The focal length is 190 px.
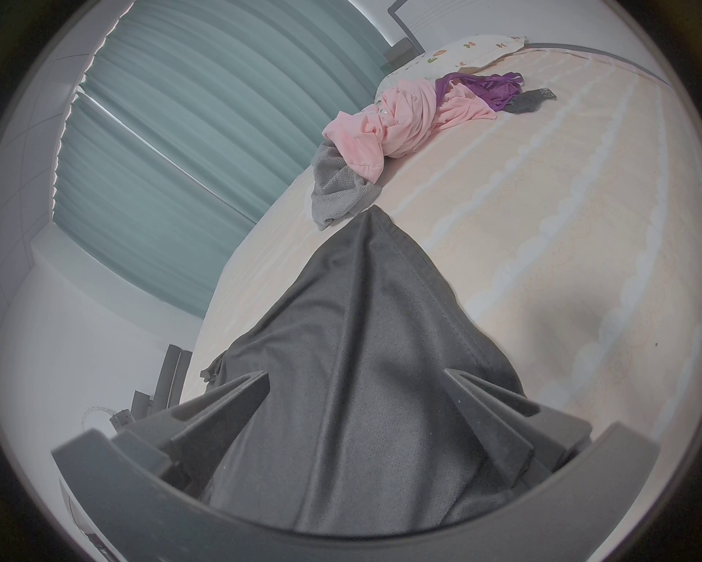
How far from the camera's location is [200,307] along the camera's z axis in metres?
1.957

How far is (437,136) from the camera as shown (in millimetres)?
259

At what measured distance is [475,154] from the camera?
183 mm

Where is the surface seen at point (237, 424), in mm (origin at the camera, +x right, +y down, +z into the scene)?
(-48, 60, 60)

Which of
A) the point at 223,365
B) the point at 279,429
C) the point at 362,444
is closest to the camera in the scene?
the point at 362,444

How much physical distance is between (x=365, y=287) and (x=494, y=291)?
11.3 cm

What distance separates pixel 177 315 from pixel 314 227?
2614 millimetres

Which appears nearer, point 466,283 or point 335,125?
point 466,283

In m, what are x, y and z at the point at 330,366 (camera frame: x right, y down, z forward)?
(-0.020, 0.081, 0.172)

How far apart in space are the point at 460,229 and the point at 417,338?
0.106 metres

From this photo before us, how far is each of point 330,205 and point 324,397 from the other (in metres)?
0.277

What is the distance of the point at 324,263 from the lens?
0.837 ft

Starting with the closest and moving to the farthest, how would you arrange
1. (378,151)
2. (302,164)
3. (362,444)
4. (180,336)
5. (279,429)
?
(362,444) → (279,429) → (378,151) → (302,164) → (180,336)

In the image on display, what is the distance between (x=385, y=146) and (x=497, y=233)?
0.720 feet

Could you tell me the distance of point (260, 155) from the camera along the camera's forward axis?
3.728ft

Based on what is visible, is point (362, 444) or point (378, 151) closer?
point (362, 444)

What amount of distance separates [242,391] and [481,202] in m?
0.227

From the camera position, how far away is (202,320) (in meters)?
2.089

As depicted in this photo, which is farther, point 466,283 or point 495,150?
point 495,150

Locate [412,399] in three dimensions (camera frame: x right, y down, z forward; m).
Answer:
(0.041, 0.078, 0.110)

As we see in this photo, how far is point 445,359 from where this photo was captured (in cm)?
11.0

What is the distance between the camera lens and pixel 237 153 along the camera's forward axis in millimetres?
1078

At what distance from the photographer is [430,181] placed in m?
0.215
